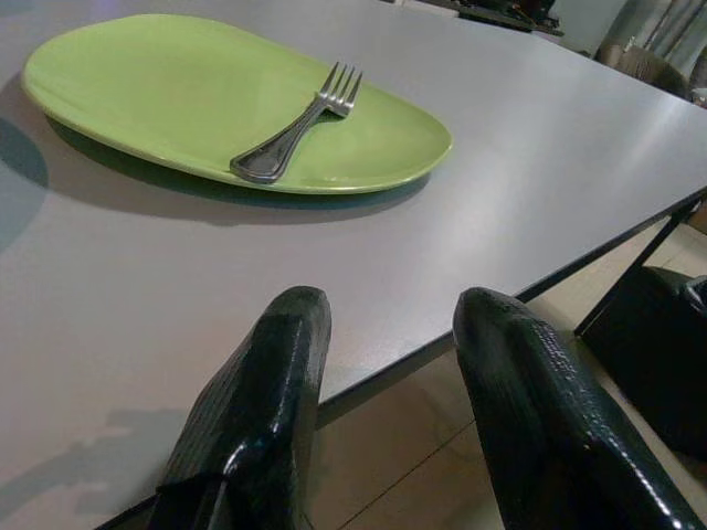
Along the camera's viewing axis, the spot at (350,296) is 16.3cm out.
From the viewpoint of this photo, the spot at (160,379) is 11.5cm away.
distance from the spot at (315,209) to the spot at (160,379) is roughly 10.3cm
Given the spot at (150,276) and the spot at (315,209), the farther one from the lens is the spot at (315,209).
